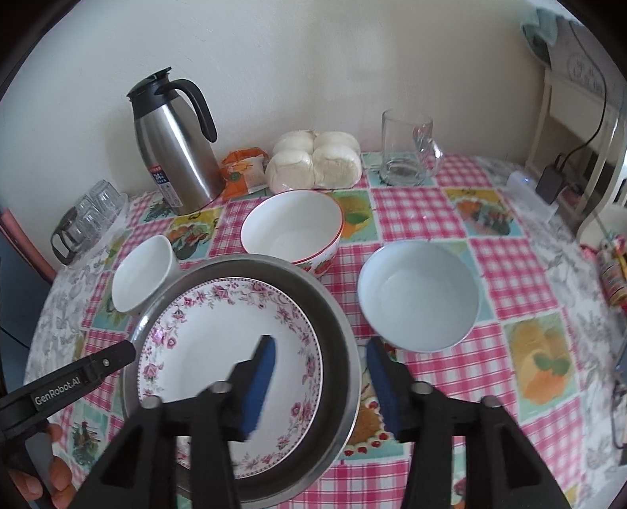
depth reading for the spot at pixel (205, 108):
298 millimetres
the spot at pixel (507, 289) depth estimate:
229 millimetres
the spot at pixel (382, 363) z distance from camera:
89 millimetres
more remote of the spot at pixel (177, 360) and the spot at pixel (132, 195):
The spot at pixel (132, 195)
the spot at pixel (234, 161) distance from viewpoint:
437 millimetres
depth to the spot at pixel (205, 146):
380 millimetres
